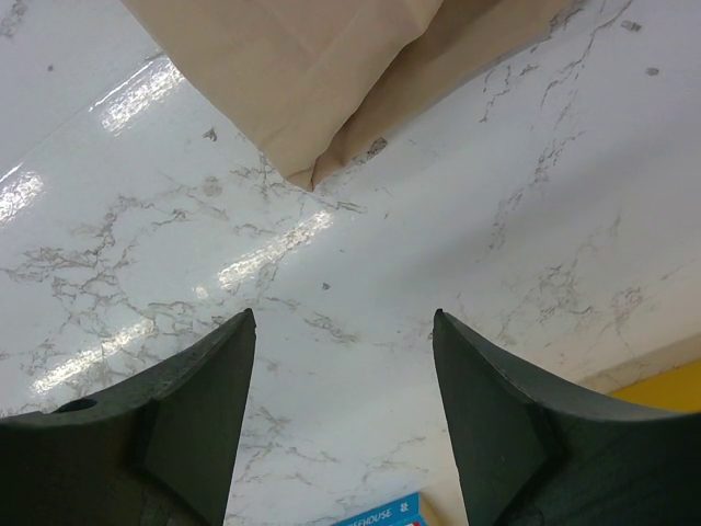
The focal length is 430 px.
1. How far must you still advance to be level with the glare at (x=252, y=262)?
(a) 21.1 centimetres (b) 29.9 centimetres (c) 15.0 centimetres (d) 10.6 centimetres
d
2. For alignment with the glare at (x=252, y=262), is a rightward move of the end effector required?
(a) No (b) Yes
a
